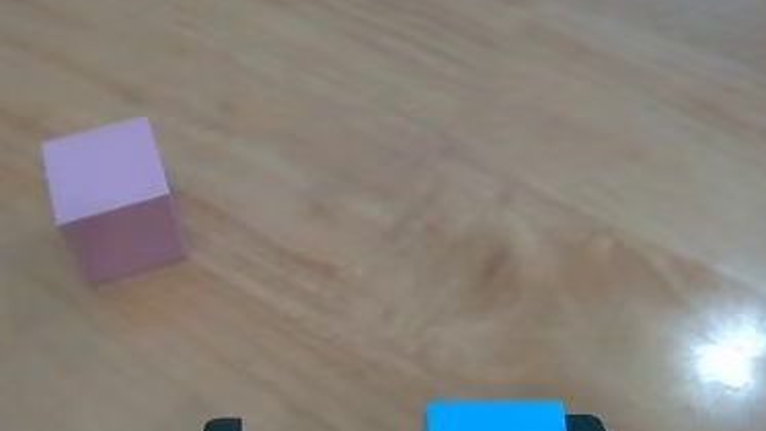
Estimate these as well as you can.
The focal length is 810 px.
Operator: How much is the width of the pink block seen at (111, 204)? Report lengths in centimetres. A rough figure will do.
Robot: About 3 centimetres
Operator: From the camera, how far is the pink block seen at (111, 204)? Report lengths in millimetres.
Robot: About 208 millimetres
